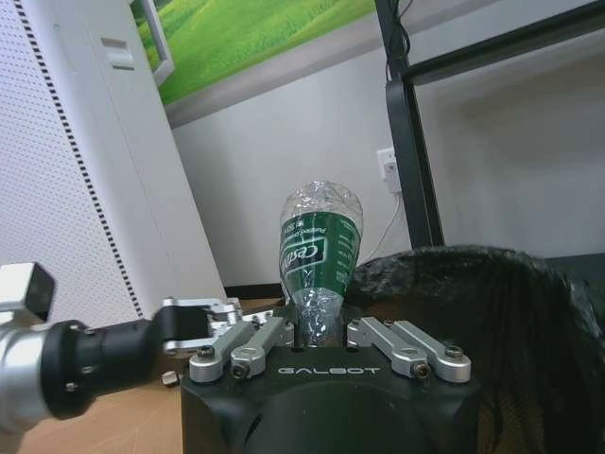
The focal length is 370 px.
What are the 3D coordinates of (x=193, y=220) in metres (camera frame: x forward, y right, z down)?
(1.066, -0.300, -0.029)

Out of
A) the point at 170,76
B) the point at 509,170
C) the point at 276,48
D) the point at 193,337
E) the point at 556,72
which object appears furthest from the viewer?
the point at 170,76

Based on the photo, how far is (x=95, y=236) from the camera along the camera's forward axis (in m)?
0.872

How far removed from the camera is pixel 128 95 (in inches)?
36.31

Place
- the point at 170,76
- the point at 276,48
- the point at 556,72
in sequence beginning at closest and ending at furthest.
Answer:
the point at 556,72 → the point at 276,48 → the point at 170,76

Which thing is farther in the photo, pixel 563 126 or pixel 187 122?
pixel 187 122

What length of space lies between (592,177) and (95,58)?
3.893ft

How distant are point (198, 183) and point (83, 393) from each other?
1.180m

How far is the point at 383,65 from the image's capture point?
3.176ft

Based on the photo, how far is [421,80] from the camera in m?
0.762

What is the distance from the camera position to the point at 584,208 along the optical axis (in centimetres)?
87.4

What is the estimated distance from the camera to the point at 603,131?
81.3 cm

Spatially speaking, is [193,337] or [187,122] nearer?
[193,337]

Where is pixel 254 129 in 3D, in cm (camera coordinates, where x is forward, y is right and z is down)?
(119.9, -13.9, -33.0)

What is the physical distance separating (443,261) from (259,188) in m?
1.045

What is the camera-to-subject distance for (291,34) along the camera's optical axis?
1048mm

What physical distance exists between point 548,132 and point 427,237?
0.423 metres

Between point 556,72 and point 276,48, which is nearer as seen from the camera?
point 556,72

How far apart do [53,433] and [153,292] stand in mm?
434

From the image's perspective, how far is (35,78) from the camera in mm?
791

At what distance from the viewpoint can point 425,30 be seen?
0.902 meters

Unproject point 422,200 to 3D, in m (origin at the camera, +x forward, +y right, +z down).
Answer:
(0.738, 0.248, -0.060)

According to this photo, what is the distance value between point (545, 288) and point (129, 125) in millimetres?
949
